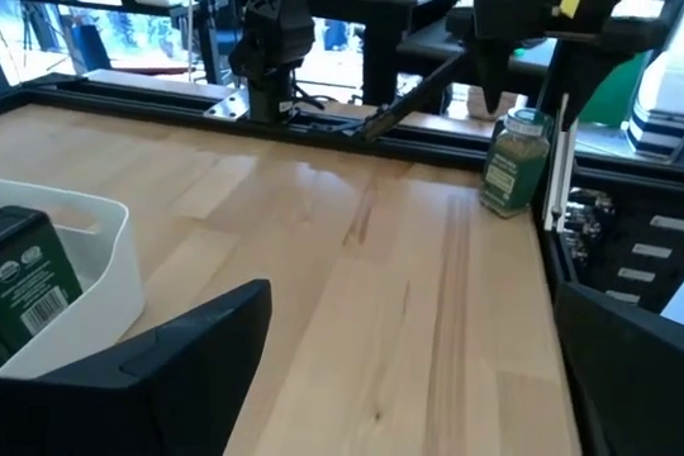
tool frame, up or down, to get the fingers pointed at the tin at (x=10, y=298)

Down.

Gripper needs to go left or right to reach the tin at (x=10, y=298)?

left

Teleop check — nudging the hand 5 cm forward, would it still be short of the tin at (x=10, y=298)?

Yes.

